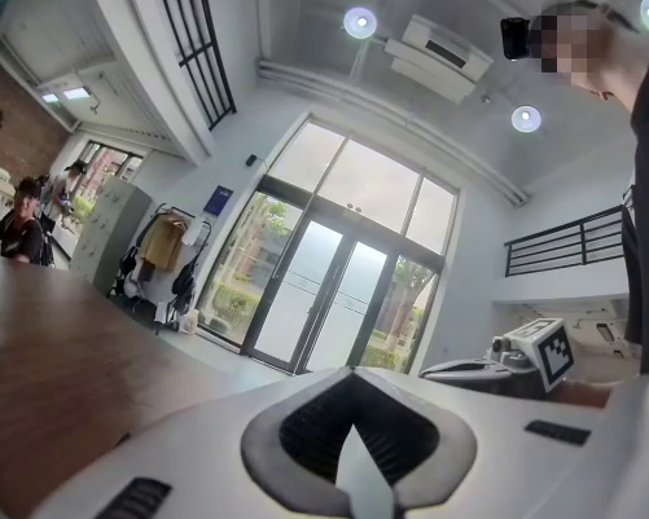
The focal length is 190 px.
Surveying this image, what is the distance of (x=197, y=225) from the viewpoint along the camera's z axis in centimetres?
243.7

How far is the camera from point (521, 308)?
8.454 feet

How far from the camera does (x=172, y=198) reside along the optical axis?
2.739m

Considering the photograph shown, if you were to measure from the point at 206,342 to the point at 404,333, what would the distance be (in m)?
3.033

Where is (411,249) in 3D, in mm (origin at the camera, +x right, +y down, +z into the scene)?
(1454, -185, 3094)

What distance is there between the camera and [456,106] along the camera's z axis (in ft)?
9.030

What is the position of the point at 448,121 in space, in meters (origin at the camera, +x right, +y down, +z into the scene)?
(2.411, -2.857, 3.028)

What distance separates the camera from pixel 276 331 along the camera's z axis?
9.140ft

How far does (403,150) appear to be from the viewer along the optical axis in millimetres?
3414

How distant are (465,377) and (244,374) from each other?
262.1 centimetres

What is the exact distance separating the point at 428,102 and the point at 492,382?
15.309 ft

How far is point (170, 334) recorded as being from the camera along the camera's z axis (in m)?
2.154

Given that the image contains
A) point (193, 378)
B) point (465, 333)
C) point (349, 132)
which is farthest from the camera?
point (349, 132)

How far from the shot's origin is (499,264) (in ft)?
9.440

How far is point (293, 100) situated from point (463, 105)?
10.910 ft

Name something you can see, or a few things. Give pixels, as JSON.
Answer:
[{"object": "table", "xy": [47, 377]}]

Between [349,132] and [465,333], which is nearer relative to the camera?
[465,333]
